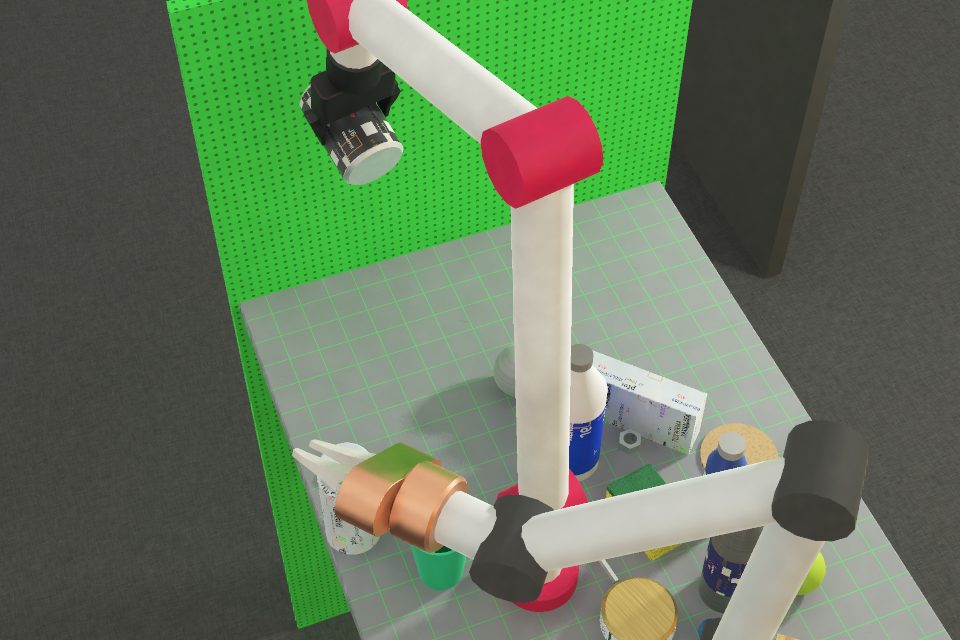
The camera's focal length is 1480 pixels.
The distance from the camera to the box @ (651, 404) is 1.8 metres.
When the spot at pixel (619, 373) and the spot at pixel (865, 268) are compared by distance to the camera, the closer is the spot at pixel (619, 373).
Measured from the camera, the can @ (638, 611) is 1.6 metres away.
